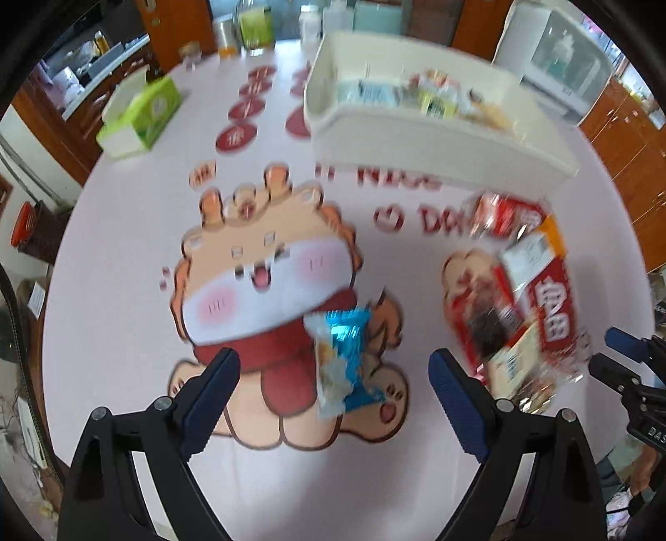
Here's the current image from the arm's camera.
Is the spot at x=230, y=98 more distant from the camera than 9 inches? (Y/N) Y
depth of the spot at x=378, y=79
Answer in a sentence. The distance from the camera to the spot at x=378, y=79 is 12.3 inches.
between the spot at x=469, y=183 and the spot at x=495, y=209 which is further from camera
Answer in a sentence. Given the spot at x=469, y=183 and the spot at x=495, y=209, the farther one from the lens is the spot at x=469, y=183.
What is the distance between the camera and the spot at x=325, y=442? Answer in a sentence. The range from the camera to the spot at x=325, y=442 is 6.8 inches.
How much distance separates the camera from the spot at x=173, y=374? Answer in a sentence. Along the camera's viewing axis, the spot at x=173, y=374 is 7.3 inches out.
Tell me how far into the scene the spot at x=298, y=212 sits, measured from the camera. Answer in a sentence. Measured from the camera, the spot at x=298, y=212 is 9.2 inches away.
